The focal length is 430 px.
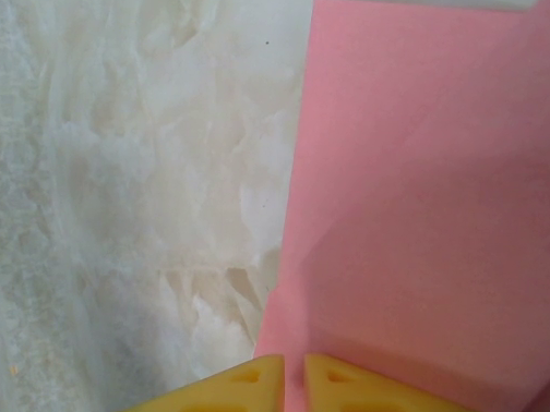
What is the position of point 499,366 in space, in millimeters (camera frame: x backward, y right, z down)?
(-61, 33, 24)

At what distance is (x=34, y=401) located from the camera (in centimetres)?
32.8

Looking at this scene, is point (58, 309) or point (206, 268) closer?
point (206, 268)

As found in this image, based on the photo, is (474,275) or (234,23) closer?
(474,275)

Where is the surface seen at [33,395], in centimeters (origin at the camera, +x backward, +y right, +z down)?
(-32.8, -18.3, 14.4)

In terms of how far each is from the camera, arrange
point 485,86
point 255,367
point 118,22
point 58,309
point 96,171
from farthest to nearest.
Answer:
1. point 58,309
2. point 96,171
3. point 118,22
4. point 255,367
5. point 485,86

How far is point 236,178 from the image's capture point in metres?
0.11

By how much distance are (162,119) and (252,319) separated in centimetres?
6.8

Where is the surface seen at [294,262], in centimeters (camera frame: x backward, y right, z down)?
(-9.2, 0.4, 1.2)

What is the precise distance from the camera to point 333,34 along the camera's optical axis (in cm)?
7.9

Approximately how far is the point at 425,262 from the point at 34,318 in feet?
1.00

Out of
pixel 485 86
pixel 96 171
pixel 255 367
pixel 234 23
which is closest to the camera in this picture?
pixel 485 86

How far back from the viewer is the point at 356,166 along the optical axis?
7.7 cm

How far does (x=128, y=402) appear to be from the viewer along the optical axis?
184mm

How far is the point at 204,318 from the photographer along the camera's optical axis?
0.13m

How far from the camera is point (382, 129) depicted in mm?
72

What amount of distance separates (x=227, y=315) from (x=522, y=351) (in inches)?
3.10

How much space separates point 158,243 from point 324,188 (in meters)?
0.08

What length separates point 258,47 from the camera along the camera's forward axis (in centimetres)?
9.9

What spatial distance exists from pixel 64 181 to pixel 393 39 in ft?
0.62

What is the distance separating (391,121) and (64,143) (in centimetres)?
18.2

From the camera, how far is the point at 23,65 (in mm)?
246

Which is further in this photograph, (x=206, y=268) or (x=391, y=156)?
(x=206, y=268)
